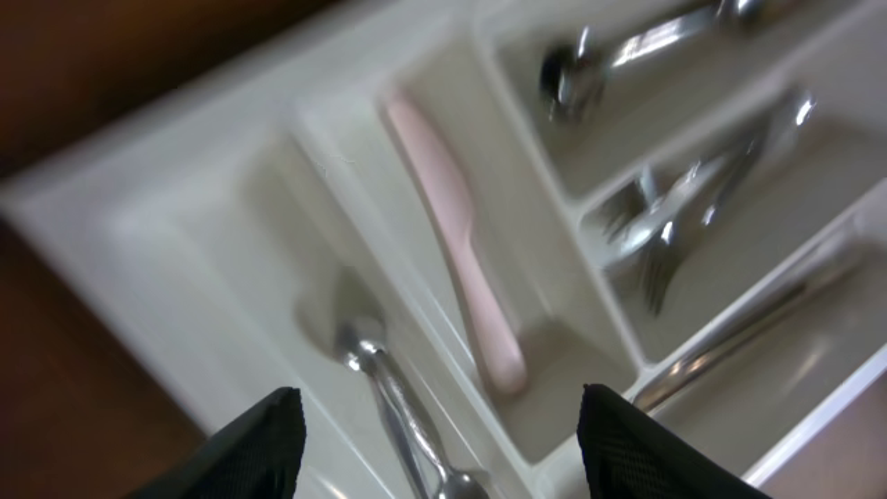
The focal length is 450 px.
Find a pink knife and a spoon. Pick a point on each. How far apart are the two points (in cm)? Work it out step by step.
Pink knife: pixel (438, 175), depth ≈ 23.0 cm
Spoon: pixel (358, 345), depth ≈ 23.5 cm
Difference in the image plane ≈ 9.8 cm
Depth difference = 23.5 - 23.0 = 0.5 cm
Straight-line distance = √(difference in the image plane² + depth difference²) = √(9.8² + 0.5²) = 9.8 cm
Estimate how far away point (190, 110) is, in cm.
16.0
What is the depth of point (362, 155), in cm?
22.2
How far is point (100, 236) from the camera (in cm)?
15.8
